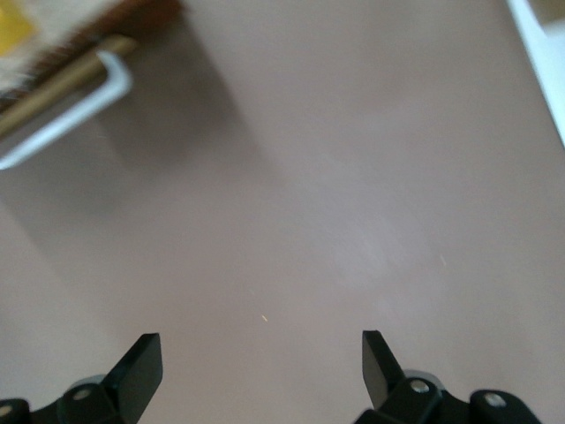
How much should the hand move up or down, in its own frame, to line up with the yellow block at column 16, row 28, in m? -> 0.198 up
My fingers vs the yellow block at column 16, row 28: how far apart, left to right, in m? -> 0.210 to the left
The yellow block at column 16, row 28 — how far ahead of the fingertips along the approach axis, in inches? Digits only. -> 5.6
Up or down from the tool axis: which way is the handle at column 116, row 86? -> up
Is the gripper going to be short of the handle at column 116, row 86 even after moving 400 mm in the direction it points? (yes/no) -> no
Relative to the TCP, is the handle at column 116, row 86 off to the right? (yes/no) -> no
